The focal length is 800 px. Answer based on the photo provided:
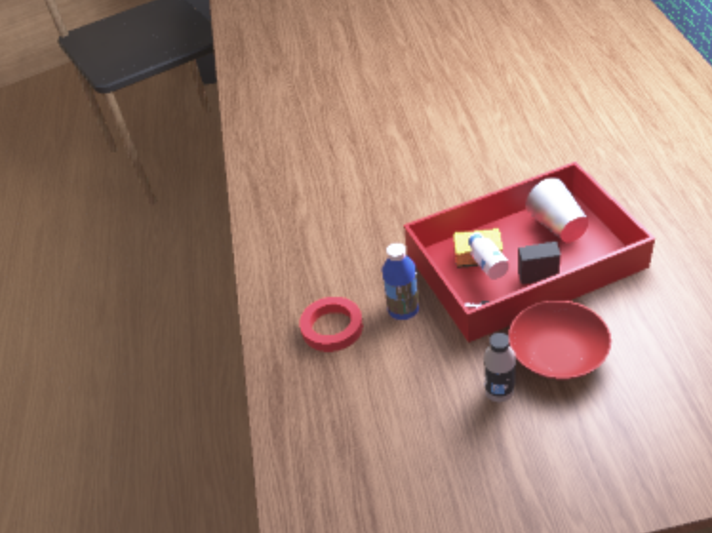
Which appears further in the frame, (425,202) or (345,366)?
(425,202)

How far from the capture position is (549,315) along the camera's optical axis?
1.382m

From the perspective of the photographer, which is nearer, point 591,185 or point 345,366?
point 345,366

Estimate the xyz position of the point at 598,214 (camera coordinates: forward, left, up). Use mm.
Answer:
(1563, -479, 104)

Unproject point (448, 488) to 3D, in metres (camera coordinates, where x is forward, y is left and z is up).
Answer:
(1.194, -0.140, -0.337)

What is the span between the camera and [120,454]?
81.10 inches

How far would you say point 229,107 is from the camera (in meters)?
2.021

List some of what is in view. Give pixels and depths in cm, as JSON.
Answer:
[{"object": "bowl", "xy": [560, 339], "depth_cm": 136.4}, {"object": "bottle", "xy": [499, 368], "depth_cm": 123.1}, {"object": "box", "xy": [537, 261], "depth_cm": 142.9}]

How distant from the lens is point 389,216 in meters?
1.658

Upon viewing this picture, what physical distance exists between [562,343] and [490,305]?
5.69 inches

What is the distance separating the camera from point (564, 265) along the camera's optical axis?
58.66 inches

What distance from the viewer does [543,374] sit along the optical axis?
1.269m

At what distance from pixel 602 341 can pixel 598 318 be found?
1.63 inches

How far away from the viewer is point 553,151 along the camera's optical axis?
5.719 ft

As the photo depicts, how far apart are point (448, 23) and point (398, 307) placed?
1.067 m

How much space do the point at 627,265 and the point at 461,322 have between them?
327 millimetres

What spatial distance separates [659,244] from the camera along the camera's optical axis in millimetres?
1501
